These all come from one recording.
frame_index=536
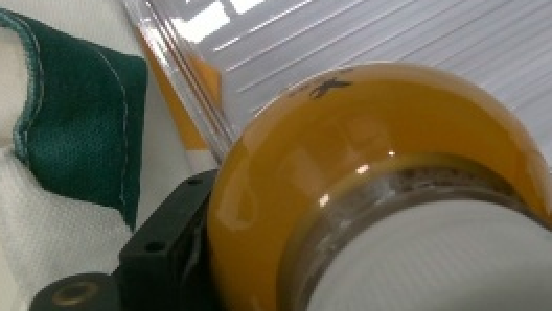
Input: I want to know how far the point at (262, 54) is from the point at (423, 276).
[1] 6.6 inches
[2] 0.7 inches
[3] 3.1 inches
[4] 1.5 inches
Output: 1
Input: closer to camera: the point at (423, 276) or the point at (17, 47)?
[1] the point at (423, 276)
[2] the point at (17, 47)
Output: 1
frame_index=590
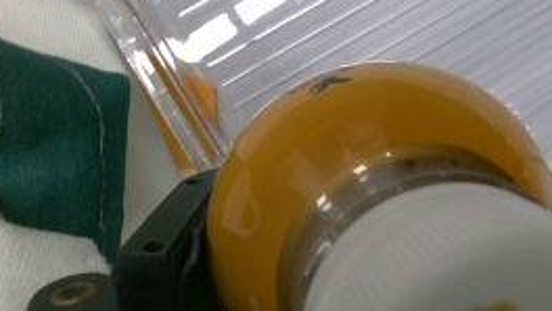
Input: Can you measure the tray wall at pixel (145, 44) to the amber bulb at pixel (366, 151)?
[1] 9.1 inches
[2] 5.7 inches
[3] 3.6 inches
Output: 2
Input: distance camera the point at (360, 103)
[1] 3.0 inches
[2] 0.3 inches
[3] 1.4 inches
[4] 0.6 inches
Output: 1
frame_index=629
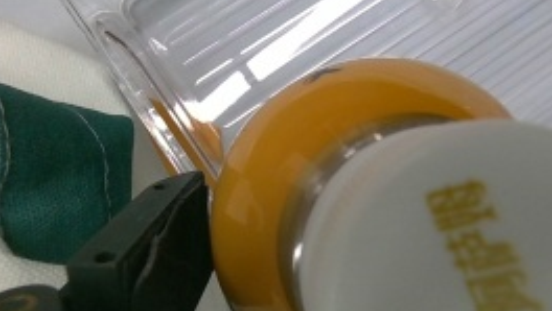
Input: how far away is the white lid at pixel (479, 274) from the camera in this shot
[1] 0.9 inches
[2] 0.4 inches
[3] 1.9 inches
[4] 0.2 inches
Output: 3
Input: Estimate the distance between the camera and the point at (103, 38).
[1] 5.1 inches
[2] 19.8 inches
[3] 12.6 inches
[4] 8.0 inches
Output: 4
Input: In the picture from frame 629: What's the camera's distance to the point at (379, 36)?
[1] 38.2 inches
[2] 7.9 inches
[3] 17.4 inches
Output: 2
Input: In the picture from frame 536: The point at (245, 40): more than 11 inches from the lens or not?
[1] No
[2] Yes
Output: 1
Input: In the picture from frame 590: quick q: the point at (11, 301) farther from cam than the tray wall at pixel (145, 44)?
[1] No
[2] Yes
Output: 1
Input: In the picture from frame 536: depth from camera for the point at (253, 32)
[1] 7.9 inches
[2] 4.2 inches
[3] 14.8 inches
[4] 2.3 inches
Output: 1
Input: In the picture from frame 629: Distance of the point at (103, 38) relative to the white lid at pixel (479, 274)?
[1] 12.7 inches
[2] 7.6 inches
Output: 2
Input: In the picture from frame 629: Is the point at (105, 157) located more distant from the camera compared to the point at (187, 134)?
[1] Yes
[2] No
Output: 2
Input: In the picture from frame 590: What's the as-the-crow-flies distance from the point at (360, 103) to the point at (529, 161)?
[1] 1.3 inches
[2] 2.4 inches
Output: 1
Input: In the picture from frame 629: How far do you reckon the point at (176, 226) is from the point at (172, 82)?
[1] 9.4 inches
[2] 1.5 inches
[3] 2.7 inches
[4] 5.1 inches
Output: 4
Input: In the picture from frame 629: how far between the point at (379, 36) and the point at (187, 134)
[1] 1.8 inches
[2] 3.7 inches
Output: 2
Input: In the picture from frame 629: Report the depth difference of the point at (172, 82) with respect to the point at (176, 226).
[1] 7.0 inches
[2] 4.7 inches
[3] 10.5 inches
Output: 2
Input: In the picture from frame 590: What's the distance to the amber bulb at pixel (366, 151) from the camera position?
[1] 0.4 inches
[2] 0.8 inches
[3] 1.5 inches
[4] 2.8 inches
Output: 4
